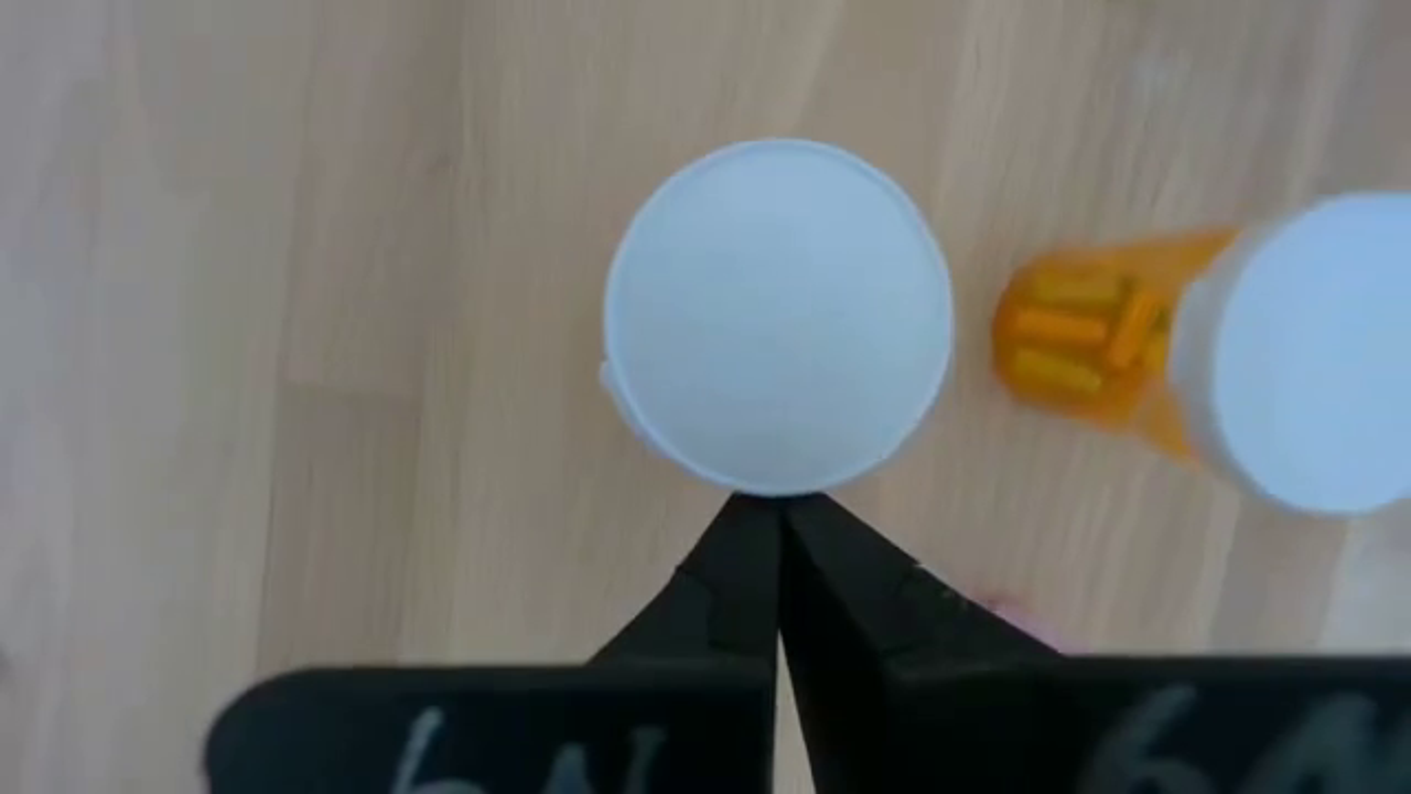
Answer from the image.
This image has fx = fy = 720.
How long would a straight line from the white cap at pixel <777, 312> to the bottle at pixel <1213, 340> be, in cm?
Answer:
Around 6.1 centimetres.
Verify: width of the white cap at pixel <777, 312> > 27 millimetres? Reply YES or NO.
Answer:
YES.
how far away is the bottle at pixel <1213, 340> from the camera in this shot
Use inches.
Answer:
Around 3.8 inches.
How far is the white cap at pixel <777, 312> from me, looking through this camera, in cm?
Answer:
Around 9.0 centimetres.
